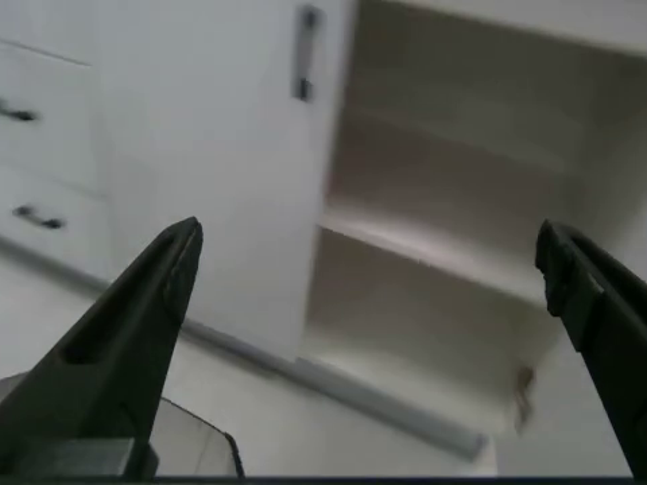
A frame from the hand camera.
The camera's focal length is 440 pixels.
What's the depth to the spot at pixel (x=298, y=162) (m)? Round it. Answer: 0.59
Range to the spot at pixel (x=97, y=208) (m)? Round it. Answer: 0.80
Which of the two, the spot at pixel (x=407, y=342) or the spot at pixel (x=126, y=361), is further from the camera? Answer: spot at pixel (x=407, y=342)
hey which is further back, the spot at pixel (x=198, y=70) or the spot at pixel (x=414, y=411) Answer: spot at pixel (x=414, y=411)
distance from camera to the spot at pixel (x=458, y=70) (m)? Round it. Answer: 0.89
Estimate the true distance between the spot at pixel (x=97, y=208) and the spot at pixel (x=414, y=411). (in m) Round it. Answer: 0.68
